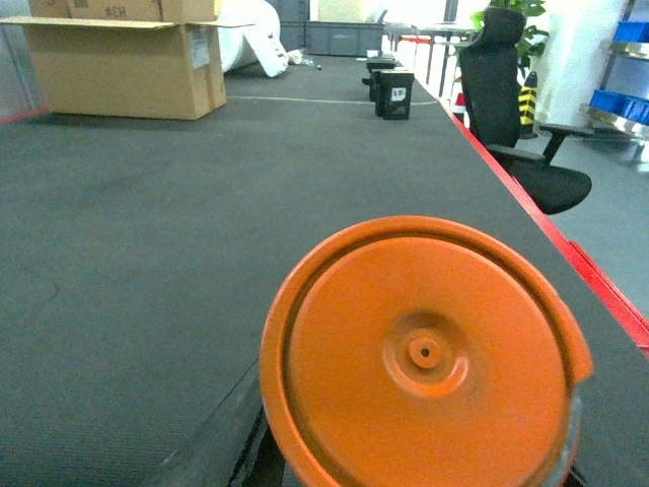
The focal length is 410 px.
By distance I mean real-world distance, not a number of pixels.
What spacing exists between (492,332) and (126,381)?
383 millimetres

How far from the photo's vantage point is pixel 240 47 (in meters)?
1.82

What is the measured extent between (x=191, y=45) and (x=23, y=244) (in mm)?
769

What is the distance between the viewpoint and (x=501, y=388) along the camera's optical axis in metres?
0.06

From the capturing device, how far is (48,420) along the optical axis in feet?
1.09

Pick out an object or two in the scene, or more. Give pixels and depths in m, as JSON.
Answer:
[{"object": "orange cap", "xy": [421, 355], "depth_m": 0.064}]

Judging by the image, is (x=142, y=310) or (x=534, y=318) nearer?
(x=534, y=318)

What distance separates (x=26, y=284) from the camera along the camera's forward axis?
1.592ft

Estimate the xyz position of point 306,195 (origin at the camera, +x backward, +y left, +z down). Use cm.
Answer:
(-74.7, 4.7, -10.6)

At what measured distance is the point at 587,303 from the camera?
1.592 feet

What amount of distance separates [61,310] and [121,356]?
0.375 feet

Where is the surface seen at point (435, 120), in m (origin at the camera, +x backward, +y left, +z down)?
(-1.252, -0.317, -0.410)

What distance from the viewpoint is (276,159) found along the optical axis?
908 millimetres

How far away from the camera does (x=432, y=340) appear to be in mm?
65

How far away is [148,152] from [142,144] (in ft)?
0.23

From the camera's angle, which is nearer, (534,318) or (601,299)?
(534,318)

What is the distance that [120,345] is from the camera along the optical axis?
404 mm

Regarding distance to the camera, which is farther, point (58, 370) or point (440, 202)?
point (440, 202)
